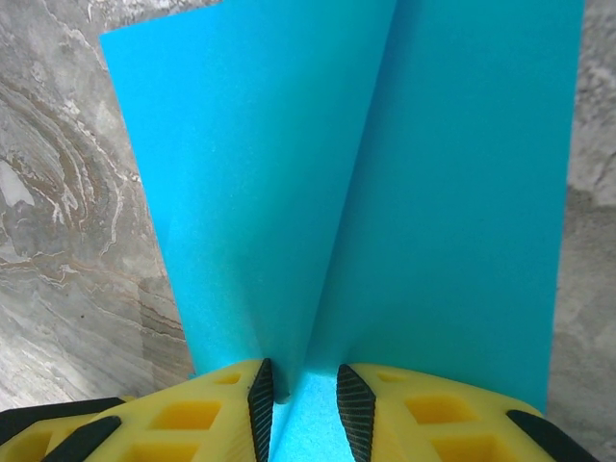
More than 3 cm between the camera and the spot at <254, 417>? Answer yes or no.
Yes.

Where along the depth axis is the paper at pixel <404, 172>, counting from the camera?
About 6.5 cm.

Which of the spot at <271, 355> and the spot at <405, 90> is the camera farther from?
The spot at <271, 355>.

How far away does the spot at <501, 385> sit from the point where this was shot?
About 7.1 cm.

